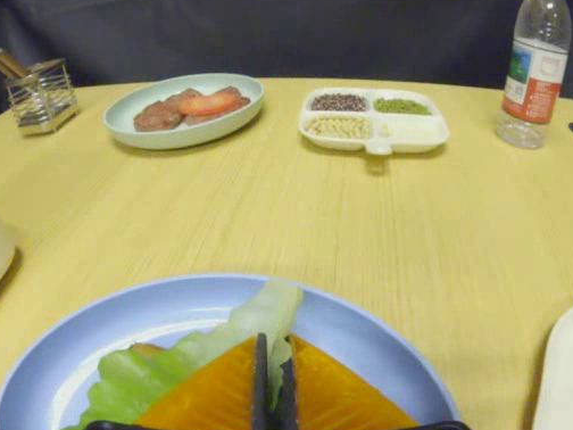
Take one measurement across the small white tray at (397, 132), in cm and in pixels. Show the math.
Physical size ~ 17.0 cm
Edges: (299, 118), (446, 124)
Size in pixels = sqrt((446 - 299)**2 + (124 - 118)**2) = 147 px
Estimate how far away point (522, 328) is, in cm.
17.1
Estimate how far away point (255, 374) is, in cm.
10.6
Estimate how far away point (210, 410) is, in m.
0.082
